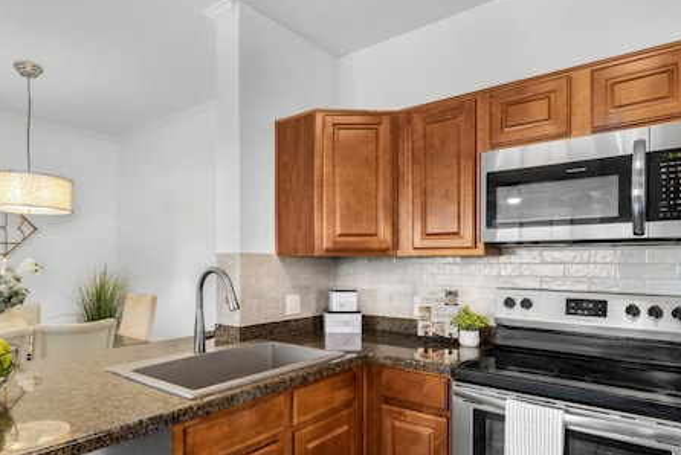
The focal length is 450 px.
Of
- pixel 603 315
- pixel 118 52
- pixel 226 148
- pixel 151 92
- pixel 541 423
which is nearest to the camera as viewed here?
pixel 541 423

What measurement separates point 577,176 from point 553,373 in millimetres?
765

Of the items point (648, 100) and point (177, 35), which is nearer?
point (648, 100)

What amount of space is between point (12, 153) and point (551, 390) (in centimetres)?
471

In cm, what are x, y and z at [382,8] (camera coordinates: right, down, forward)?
(21, -115, 249)

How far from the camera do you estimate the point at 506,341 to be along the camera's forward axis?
2.15 m

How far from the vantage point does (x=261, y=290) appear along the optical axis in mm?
2312

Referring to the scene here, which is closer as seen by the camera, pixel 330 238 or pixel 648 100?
pixel 648 100

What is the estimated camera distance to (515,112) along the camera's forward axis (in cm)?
204

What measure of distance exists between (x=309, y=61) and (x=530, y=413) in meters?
2.22

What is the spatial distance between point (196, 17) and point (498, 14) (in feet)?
5.28

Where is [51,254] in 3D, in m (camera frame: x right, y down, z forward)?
(-2.90, 0.27, 4.23)

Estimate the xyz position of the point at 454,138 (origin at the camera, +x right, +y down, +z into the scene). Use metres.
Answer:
(0.52, -0.41, 2.18)

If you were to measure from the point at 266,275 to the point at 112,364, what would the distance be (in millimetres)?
906

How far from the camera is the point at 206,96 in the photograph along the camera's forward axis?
3771 mm

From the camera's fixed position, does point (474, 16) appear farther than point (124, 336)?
No

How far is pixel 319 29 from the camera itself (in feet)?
8.75

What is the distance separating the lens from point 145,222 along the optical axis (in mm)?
4424

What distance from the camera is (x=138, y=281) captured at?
442 cm

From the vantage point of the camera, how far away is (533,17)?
2.36 m

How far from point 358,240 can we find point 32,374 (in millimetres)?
1499

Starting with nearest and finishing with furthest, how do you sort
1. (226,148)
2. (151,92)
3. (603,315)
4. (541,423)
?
1. (541,423)
2. (603,315)
3. (226,148)
4. (151,92)

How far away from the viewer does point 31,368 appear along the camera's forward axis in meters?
1.56
